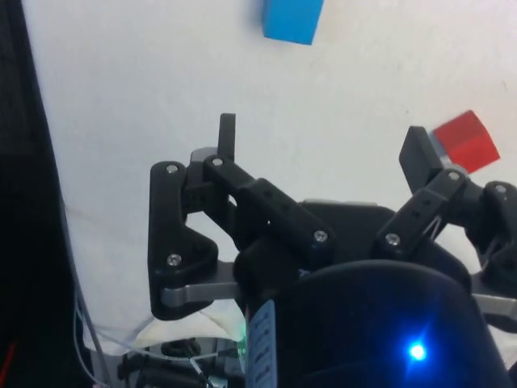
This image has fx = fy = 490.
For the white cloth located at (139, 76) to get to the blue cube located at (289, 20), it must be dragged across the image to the right.
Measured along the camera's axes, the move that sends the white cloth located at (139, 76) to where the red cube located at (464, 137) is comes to 374mm right, 66mm down and 22mm forward.
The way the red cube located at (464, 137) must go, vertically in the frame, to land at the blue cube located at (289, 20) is up.
